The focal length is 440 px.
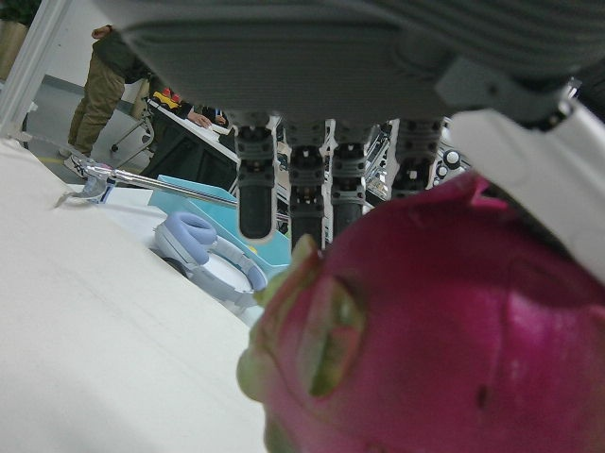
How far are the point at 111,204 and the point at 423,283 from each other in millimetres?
704

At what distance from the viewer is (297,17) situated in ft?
0.240

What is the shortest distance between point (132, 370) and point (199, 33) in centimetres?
38.2

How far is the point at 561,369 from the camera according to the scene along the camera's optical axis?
0.078 meters

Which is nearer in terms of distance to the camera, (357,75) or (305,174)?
(357,75)

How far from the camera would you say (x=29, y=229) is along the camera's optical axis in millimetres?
481

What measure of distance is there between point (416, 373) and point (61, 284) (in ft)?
1.447

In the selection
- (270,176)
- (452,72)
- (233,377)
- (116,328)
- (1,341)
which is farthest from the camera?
(233,377)

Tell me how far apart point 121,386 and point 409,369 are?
35.3cm

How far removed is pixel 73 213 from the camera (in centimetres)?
56.9

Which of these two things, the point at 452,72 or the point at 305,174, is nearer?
the point at 452,72

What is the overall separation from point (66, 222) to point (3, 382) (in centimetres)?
27.5

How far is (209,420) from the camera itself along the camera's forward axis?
0.399 meters

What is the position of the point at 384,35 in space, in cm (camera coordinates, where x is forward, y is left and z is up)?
(7.4, -1.4, 3.2)

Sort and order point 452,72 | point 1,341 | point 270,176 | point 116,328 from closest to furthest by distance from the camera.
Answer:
1. point 452,72
2. point 270,176
3. point 1,341
4. point 116,328

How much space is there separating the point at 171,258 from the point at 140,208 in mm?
205

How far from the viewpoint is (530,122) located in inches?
2.94

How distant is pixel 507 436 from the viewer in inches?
3.08

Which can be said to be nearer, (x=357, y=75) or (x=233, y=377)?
(x=357, y=75)

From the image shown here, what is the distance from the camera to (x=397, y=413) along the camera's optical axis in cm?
8.3

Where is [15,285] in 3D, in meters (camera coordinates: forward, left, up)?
(0.393, 0.260, -0.055)

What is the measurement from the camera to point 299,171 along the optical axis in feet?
0.652

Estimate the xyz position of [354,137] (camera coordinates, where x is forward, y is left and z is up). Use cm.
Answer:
(20.1, -2.3, 4.0)
